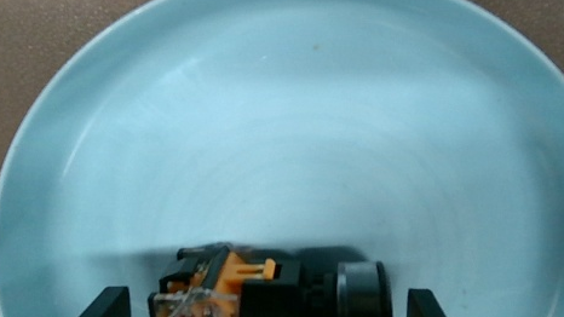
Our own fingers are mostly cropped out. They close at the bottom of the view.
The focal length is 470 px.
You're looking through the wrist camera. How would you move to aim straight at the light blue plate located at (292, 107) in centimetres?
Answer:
0.9 centimeters to the right and 7.3 centimeters up
